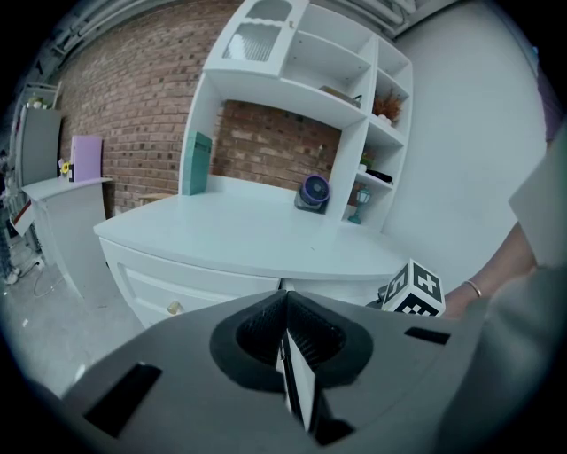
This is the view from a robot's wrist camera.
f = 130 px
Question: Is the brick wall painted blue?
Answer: No, it's reddish-brown.

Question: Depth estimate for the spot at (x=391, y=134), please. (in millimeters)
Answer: 471

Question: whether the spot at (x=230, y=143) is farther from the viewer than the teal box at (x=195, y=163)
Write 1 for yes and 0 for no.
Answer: 1

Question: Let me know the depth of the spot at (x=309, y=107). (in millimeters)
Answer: 512

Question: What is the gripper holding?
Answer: Nothing that can be clearly seen.

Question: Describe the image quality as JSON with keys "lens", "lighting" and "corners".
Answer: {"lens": "fisheye distortion", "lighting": "fairly even, cool-toned", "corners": "dark"}

